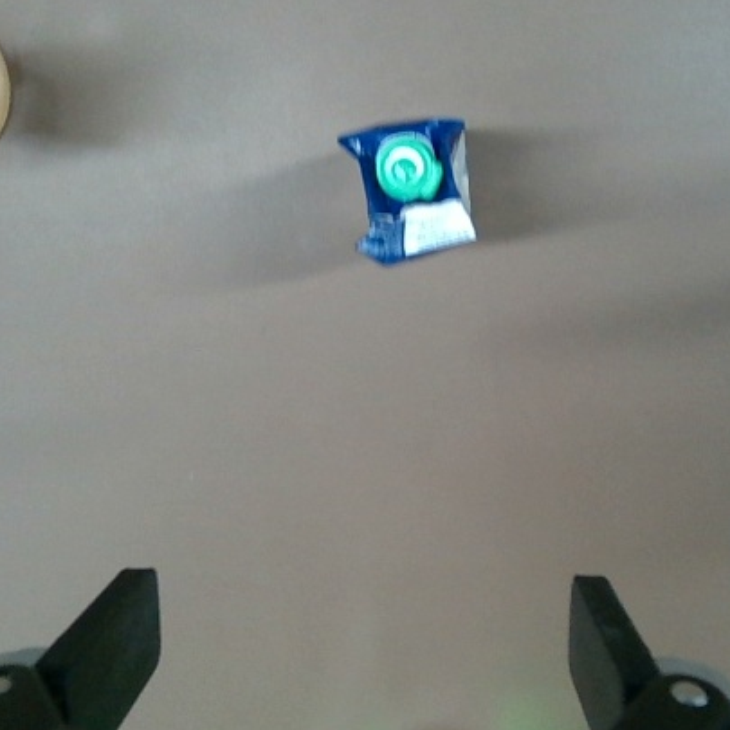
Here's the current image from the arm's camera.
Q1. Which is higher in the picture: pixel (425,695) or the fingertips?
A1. the fingertips

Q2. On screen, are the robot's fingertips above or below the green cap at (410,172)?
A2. below

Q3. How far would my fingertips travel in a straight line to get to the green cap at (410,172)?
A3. 254 millimetres

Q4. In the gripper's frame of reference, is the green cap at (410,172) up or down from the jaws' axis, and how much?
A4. 137 millimetres up

